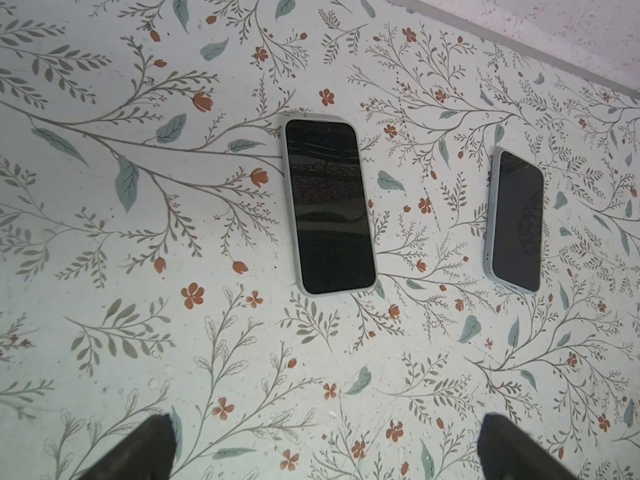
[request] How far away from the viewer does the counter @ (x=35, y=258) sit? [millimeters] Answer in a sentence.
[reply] The estimated depth of the counter @ (x=35, y=258) from the camera is 221 millimeters.
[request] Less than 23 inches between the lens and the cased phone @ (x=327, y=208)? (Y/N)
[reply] Y.
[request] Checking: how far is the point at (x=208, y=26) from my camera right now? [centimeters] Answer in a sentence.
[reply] The camera is separated from the point at (x=208, y=26) by 30.0 centimeters.
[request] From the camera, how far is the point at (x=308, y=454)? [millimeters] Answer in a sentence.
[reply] Measured from the camera, the point at (x=308, y=454) is 252 millimeters away.
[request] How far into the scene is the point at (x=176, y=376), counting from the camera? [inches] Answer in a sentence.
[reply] From the viewpoint of this photo, the point at (x=176, y=376) is 9.2 inches away.
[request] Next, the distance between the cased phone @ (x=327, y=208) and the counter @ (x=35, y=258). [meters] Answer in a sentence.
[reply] From the cased phone @ (x=327, y=208) to the counter @ (x=35, y=258) it is 0.207 meters.
